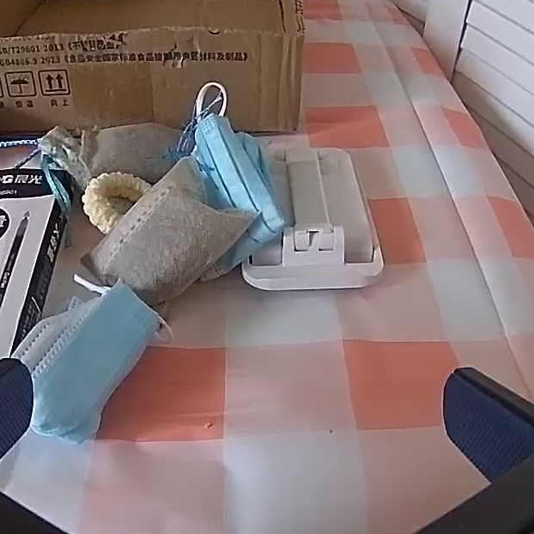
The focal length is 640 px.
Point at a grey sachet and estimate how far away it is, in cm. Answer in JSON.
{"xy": [166, 242], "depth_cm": 31.4}
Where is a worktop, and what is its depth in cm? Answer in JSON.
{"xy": [348, 317], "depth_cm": 31.6}
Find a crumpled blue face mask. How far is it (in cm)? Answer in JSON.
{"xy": [92, 361], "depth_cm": 25.7}
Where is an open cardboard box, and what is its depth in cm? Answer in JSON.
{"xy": [123, 61], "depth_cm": 40.2}
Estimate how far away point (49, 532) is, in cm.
6.0
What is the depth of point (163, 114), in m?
0.428
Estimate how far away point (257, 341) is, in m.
0.305
